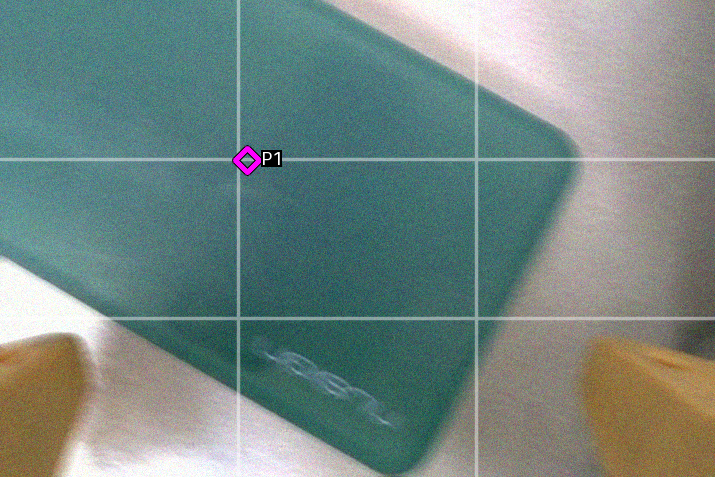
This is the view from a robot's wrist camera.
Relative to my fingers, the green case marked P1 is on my left.
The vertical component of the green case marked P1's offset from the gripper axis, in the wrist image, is 34 mm up.
